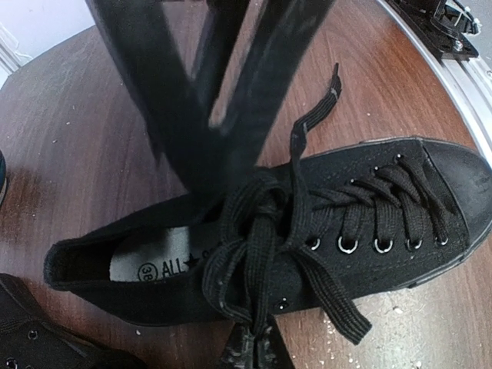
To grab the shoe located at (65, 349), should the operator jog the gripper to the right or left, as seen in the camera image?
left
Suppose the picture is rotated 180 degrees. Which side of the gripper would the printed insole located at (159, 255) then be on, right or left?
right
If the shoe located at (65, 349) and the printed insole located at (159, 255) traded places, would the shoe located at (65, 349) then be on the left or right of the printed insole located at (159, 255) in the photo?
right
